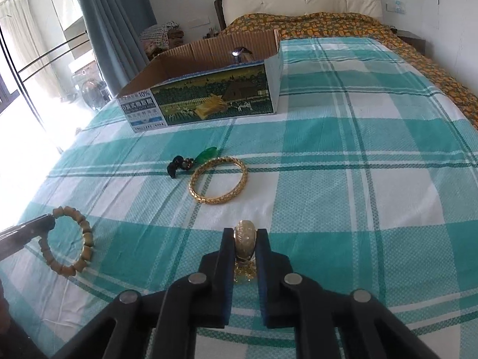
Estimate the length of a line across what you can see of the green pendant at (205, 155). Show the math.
Physical size ~ 3.3 cm
Edge pixels: (194, 161), (217, 150)
Apparent size = sqrt((217 - 194)**2 + (161 - 150)**2) = 25 px
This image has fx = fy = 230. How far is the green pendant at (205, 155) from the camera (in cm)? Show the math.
Distance = focal length * physical size / apparent size = 230 * 3.3 / 25 = 30.4 cm
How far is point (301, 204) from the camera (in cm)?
20.7
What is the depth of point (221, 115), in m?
0.34
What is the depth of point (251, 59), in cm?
40.4
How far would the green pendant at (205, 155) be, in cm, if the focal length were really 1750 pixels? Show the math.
Distance = focal length * physical size / apparent size = 1750 * 3.3 / 25 = 231.0 cm
